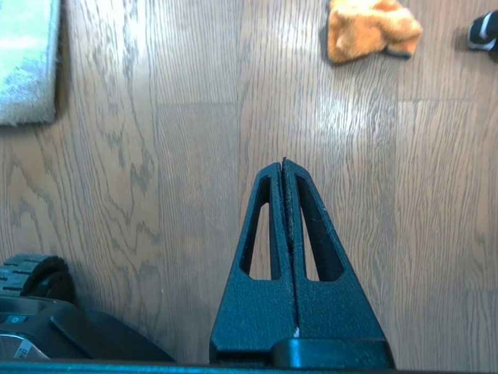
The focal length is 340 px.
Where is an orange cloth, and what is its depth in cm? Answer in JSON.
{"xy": [373, 25], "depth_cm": 43.9}
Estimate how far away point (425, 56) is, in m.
0.52
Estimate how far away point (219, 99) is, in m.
0.53
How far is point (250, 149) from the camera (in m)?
0.53
